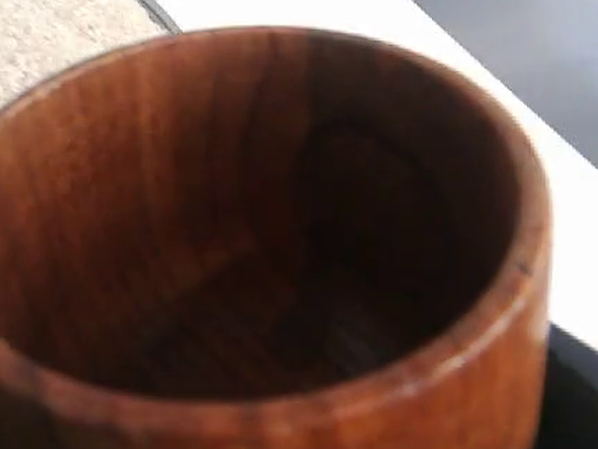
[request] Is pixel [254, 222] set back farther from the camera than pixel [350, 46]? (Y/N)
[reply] Y
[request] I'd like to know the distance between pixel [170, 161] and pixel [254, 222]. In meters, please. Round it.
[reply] 0.02
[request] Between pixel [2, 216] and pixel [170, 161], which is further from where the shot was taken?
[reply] pixel [170, 161]
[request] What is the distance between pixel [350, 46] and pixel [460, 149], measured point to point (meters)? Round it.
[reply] 0.02
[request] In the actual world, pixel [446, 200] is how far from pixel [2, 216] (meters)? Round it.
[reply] 0.06
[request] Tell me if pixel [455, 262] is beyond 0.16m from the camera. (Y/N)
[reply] N
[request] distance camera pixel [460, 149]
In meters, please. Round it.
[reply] 0.10
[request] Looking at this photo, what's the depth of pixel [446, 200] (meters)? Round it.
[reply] 0.10
